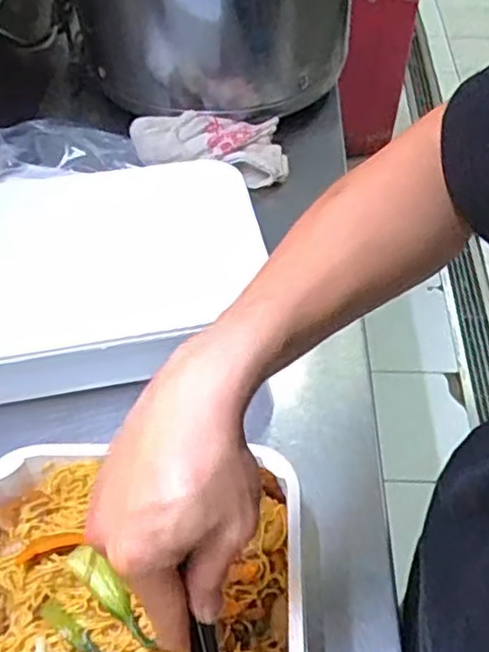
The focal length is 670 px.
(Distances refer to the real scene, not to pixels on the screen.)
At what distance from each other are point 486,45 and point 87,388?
100.12 inches

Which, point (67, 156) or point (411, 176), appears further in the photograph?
point (67, 156)

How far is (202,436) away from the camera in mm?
307

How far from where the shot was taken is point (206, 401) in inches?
12.34

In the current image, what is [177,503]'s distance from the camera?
0.298 meters

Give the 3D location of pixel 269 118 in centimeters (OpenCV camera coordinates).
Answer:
(3.2, -26.2, 84.2)

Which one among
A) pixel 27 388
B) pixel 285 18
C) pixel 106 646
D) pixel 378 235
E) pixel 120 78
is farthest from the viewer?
pixel 120 78

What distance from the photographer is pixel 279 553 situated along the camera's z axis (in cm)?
46.6

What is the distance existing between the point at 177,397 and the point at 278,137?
57.1 cm

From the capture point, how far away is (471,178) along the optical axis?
0.364m

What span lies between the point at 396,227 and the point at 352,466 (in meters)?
0.266

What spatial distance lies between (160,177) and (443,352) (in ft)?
3.537

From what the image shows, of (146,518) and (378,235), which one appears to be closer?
(146,518)

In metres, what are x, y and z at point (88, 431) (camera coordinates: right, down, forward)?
(-0.136, 0.092, 0.595)

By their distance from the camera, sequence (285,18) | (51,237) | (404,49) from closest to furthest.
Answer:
1. (51,237)
2. (285,18)
3. (404,49)

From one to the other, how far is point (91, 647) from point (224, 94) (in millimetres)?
643

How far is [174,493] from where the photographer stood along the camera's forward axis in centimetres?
29.9

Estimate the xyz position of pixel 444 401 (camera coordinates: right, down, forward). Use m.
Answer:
(0.482, 0.181, 1.594)

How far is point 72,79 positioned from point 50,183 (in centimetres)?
30.8

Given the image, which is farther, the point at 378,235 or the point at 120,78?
the point at 120,78

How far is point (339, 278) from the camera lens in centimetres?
35.2

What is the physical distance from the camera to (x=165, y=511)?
0.979 ft

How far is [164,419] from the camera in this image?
1.035ft
